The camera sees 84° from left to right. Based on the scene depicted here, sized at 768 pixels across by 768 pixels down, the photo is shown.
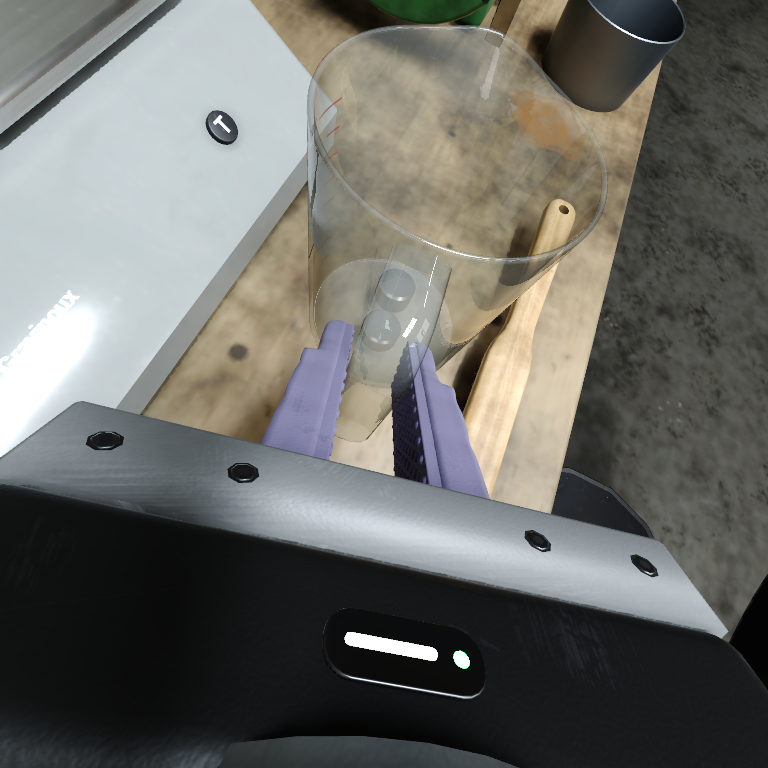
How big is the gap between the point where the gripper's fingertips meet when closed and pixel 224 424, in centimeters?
11.9

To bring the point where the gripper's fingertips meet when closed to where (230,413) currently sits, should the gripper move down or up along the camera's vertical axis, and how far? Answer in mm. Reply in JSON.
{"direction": "down", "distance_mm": 29}

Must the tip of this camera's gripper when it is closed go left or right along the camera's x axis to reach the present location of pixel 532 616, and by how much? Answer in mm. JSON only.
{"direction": "right", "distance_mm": 25}

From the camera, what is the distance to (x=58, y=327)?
19.4 centimetres

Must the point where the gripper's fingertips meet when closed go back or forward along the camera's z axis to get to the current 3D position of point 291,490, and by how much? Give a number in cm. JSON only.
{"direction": "back", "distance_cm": 11.9}

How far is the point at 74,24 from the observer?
7.80 inches

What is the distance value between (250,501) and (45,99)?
253 mm

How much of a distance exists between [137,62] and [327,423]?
24.2 centimetres

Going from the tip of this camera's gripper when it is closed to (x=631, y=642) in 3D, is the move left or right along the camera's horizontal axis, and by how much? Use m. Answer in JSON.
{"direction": "right", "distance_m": 0.039}

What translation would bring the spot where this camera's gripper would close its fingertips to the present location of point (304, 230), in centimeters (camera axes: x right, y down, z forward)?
(-5.4, -10.1, 12.8)

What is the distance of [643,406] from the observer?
4.752 feet

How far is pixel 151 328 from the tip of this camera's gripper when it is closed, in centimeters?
12.1

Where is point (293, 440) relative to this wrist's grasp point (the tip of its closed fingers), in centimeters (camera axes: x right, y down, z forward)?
(-1.6, 2.4, -9.0)

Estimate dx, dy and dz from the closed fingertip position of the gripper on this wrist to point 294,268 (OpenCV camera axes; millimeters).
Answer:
(-58, -70, 115)

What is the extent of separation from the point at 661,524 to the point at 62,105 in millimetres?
1598

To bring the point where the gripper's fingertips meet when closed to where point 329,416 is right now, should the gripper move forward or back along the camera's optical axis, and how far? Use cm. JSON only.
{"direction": "back", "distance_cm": 7.5}

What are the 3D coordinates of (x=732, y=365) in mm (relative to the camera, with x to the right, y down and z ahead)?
(1306, -69, 1603)

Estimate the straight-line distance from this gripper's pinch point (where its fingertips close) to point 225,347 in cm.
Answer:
12.8

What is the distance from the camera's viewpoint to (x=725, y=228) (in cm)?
187.2

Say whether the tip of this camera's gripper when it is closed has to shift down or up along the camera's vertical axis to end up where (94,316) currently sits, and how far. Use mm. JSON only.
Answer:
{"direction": "up", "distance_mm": 21}
